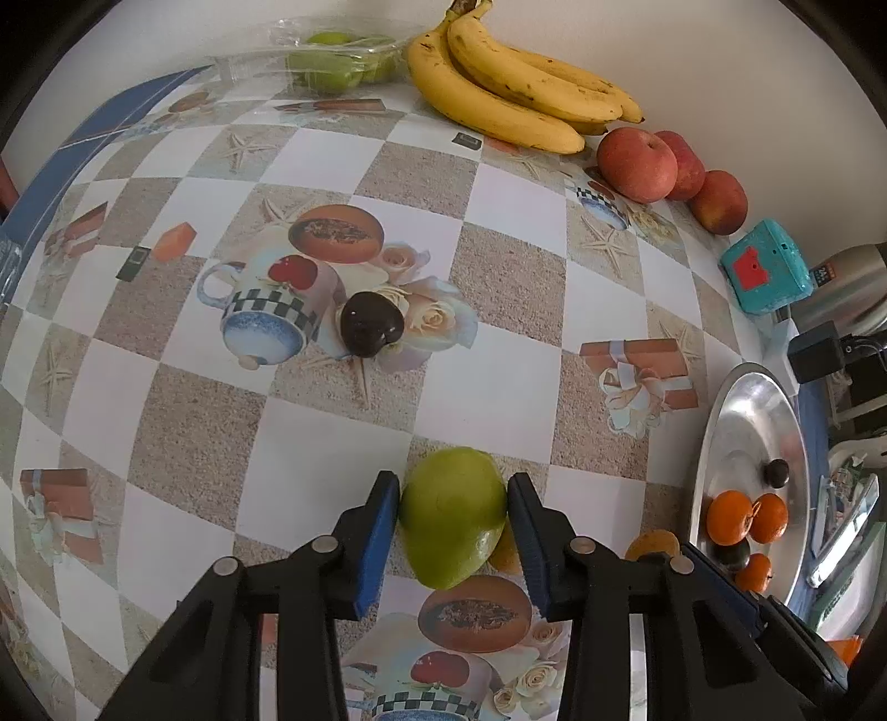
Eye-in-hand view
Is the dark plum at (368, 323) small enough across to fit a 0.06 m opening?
yes
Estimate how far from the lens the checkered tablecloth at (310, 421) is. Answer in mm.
134 mm
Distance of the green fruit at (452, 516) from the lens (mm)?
104 mm
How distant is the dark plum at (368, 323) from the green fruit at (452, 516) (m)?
0.079 m
